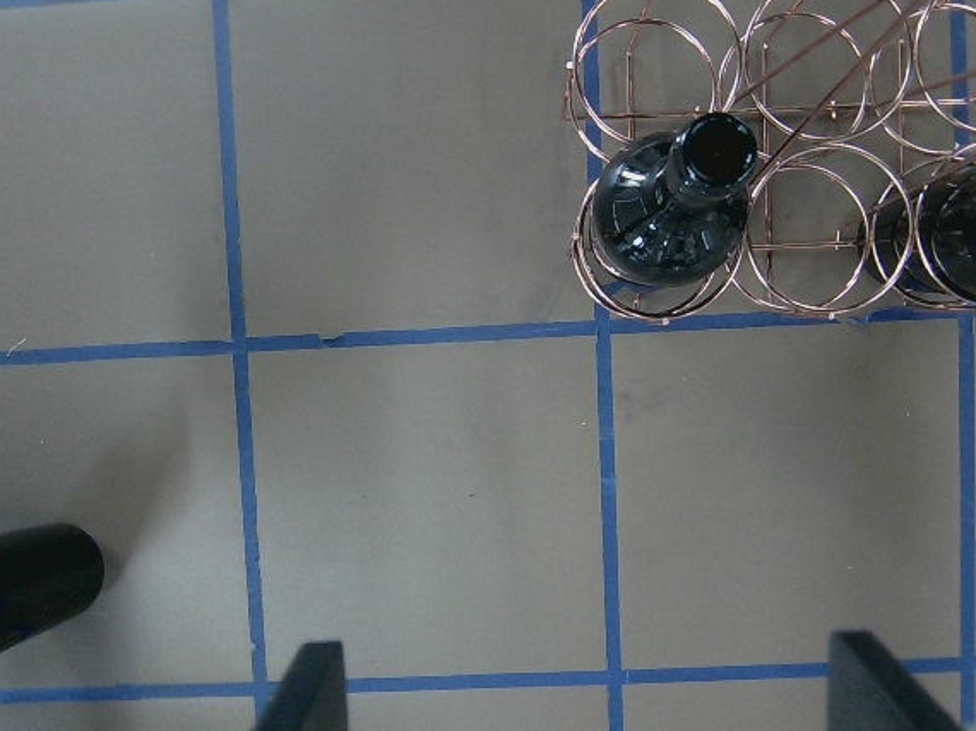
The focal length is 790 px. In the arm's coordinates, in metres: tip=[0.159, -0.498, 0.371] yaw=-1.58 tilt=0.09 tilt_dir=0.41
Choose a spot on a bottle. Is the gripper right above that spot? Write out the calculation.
Bottle: pixel (653, 211)
Where the gripper would land: (564, 444)
Offset right in the picture ≈ 0.038 m
Offset up in the picture ≈ 0.120 m
Picture right, in the arm's axes = (cos(yaw), sin(yaw)) = (cos(-1.58), sin(-1.58)) = (-0.009, -1.000)
Picture up, in the arm's axes = (-sin(yaw), cos(yaw)) = (1.000, -0.009)
Move = offset right × picture right + offset up × picture up = 0.038 × (-0.009, -1.000) + 0.120 × (1.000, -0.009) = (0.120, -0.039) m
New position = tip + move = (0.159, -0.498) + (0.120, -0.039) = (0.279, -0.537) m
Distance to move = √(0.120² + (-0.039)²) = 0.126 m
Lined up (within 0.02 m)? 0.126 ≥ 0.02, so no
